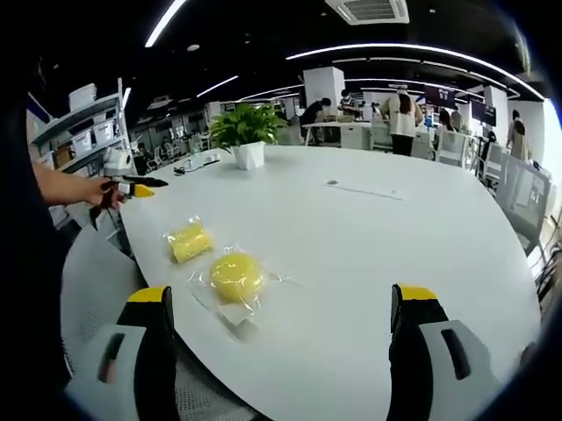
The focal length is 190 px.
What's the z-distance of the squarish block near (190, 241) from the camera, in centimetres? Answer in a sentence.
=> I'd say 34.8 cm.
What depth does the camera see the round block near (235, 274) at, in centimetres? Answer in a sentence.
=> The round block near (235, 274) sits about 25.3 cm away.
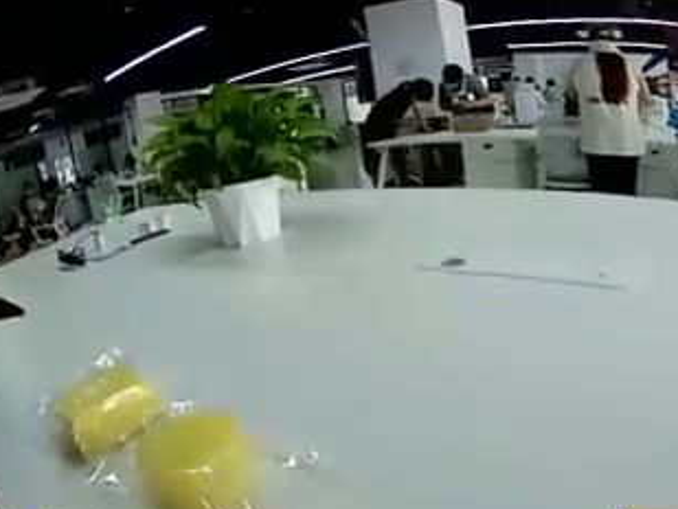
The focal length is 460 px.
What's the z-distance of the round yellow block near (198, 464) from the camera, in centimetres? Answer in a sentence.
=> I'd say 24.9 cm.
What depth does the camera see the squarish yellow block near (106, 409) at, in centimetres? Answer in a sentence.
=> The squarish yellow block near (106, 409) sits about 32.8 cm away.
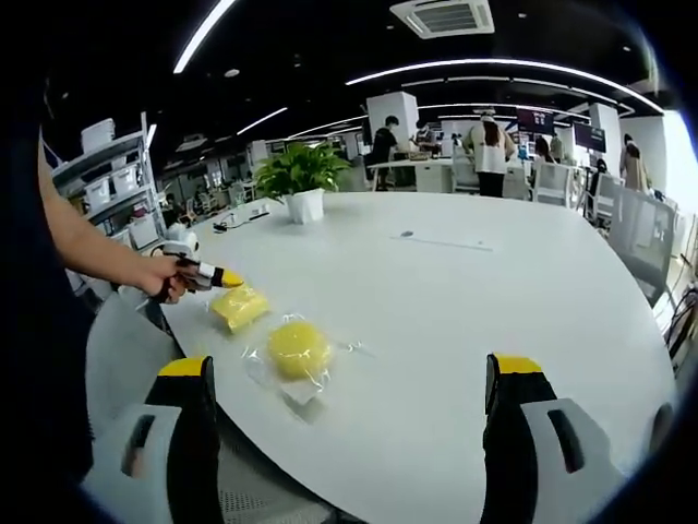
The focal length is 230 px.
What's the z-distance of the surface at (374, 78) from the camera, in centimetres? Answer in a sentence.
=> I'd say 363.2 cm.
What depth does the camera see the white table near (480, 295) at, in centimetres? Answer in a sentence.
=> The white table near (480, 295) sits about 35.5 cm away.
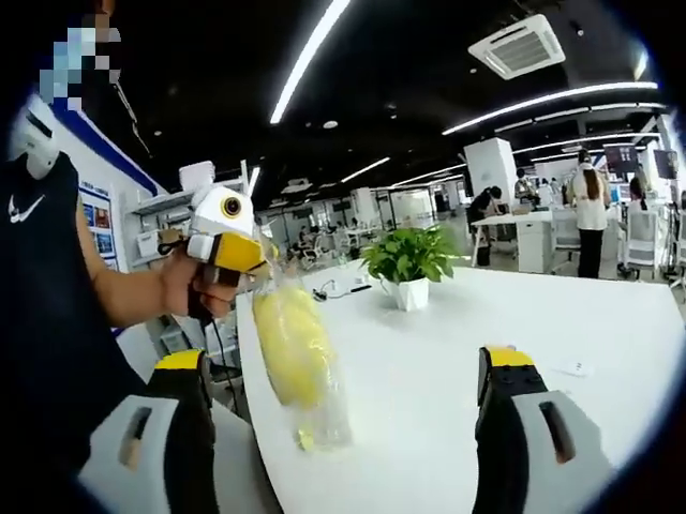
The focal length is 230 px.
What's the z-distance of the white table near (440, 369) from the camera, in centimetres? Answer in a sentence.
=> I'd say 46.4 cm.
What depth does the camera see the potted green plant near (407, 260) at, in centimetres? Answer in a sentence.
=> The potted green plant near (407, 260) sits about 75.5 cm away.
